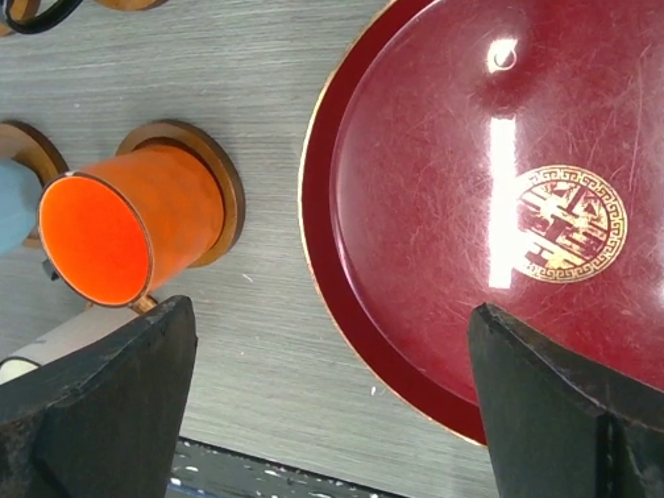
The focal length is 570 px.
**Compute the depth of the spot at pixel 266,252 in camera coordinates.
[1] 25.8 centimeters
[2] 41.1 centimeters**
[2]

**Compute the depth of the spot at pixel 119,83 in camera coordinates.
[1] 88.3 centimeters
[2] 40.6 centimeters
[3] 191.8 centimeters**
[2]

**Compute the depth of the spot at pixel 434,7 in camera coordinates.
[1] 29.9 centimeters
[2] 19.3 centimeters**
[1]

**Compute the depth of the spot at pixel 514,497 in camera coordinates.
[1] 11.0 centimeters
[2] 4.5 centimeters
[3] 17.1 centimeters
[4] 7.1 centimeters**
[1]

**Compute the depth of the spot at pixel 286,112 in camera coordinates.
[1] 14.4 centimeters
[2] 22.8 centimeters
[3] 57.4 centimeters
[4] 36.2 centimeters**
[4]

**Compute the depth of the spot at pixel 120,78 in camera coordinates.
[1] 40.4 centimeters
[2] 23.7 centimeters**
[1]

